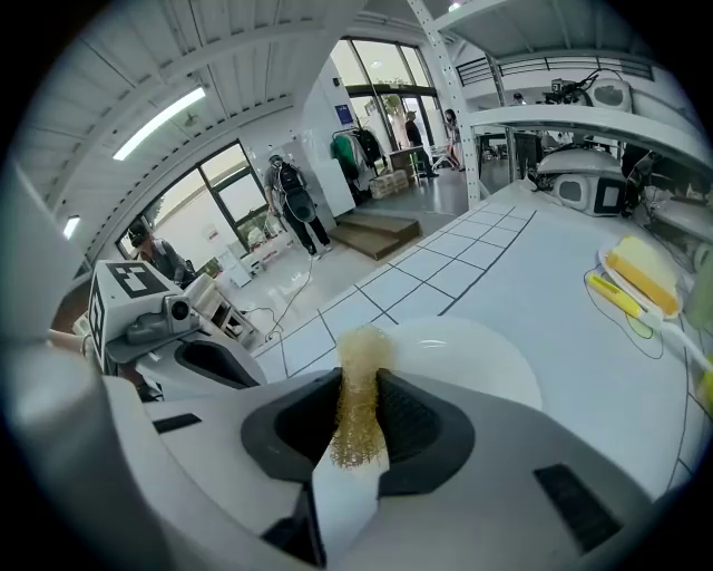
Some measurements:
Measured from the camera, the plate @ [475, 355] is 0.12 metres away.
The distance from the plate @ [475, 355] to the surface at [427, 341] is 0.04 metres.
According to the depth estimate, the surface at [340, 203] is 2.97 metres from the camera.
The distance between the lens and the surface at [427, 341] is 0.14 metres.
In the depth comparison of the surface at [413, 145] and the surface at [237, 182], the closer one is the surface at [237, 182].
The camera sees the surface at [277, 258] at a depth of 3.15 metres.
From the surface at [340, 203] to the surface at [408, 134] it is 2.59 metres.
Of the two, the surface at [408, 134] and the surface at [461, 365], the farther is the surface at [408, 134].
